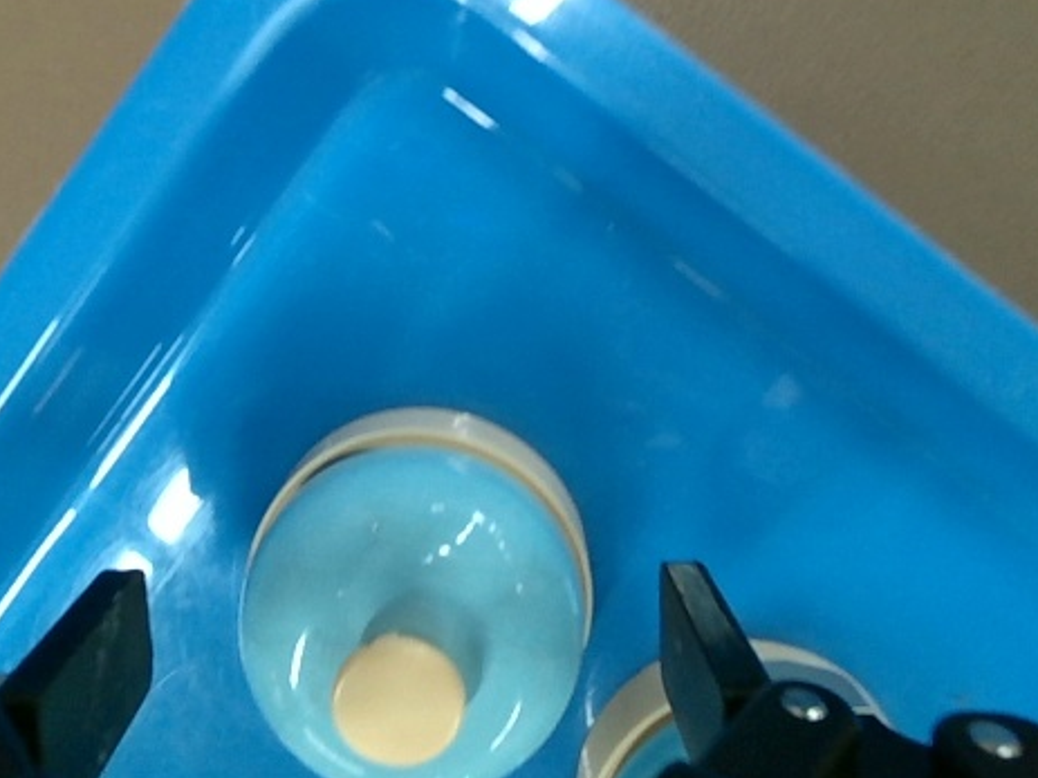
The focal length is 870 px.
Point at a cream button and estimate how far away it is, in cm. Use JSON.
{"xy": [400, 700], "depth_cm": 13.3}
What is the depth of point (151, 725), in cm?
17.4
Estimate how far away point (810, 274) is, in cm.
13.4
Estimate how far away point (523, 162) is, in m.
0.161
